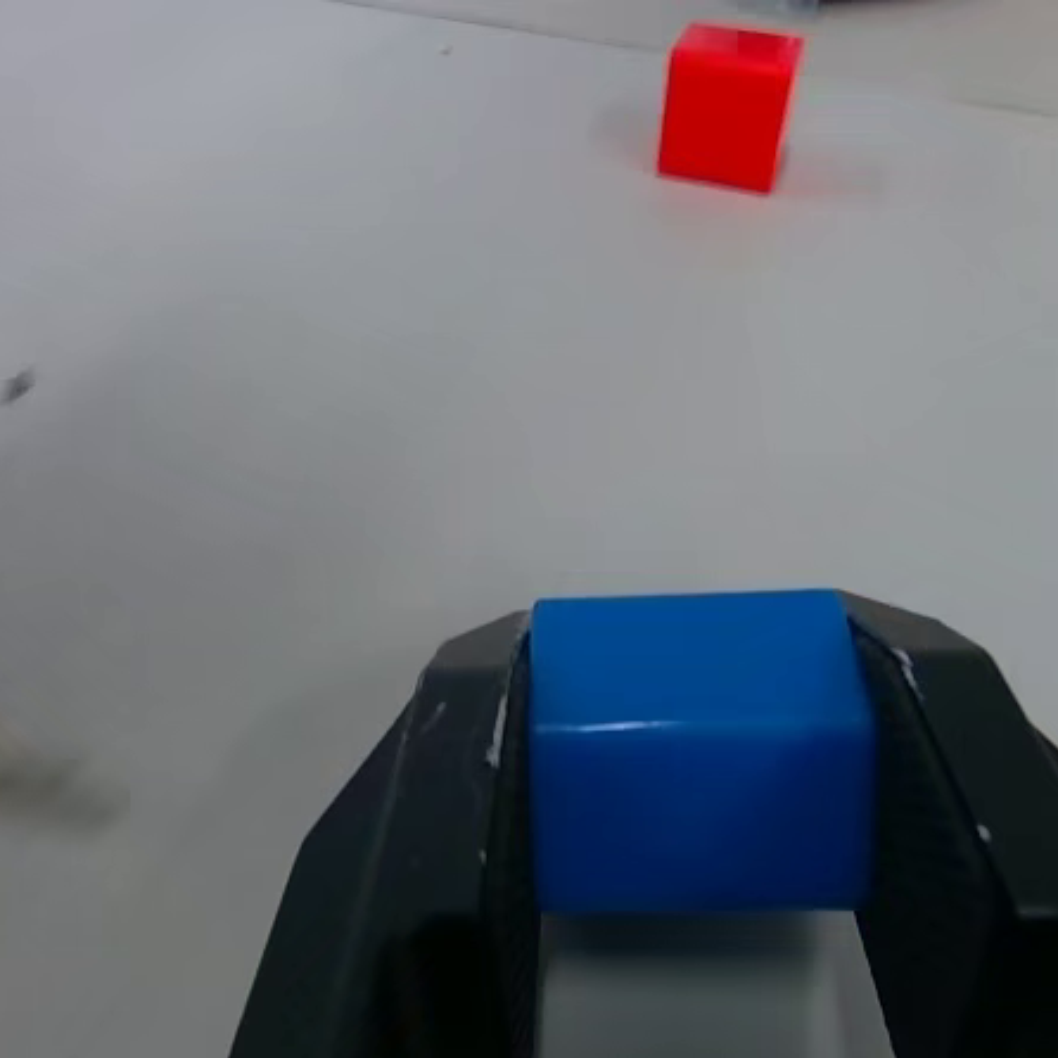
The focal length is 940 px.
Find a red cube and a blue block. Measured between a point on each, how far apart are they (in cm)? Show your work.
Red cube: pixel (731, 77), depth ≈ 19.2 cm
Blue block: pixel (698, 724), depth ≈ 7.5 cm
Offset across the image ≈ 11.5 cm
Depth offset = 19.2 − 7.5 = 11.7 cm
Distance = √(offset across the image² + depth offset²) = √(11.5² + 11.7²) = 16.4 cm
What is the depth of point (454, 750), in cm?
6.7
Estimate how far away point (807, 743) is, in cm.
7.4
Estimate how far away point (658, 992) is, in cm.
8.8
